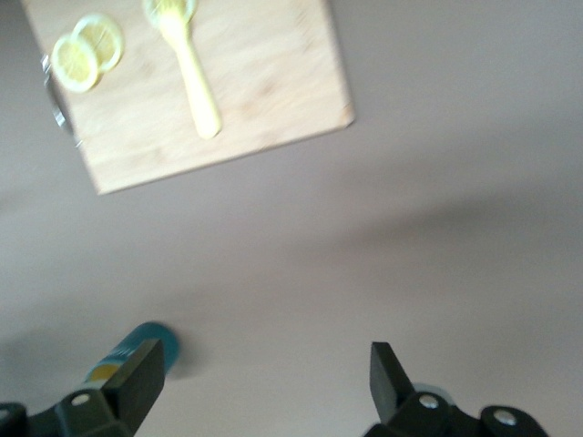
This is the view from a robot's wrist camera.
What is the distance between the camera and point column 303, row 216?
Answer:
44 cm
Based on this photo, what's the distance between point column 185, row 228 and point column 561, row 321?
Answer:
49 cm
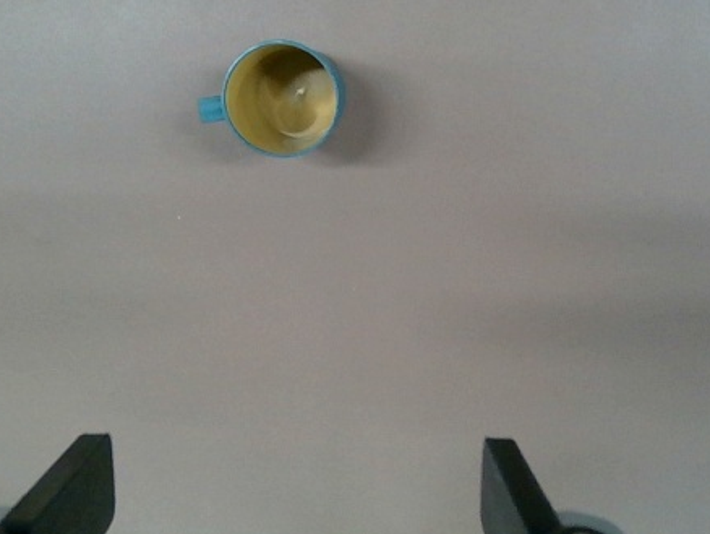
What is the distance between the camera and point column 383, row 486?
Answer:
63 cm
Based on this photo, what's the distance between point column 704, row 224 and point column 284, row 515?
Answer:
48 cm
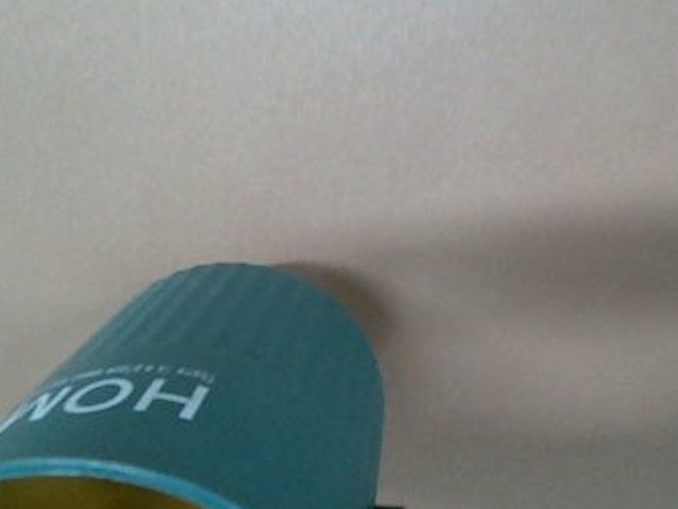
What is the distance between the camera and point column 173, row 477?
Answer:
12 cm
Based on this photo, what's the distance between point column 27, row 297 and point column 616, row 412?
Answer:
18 cm
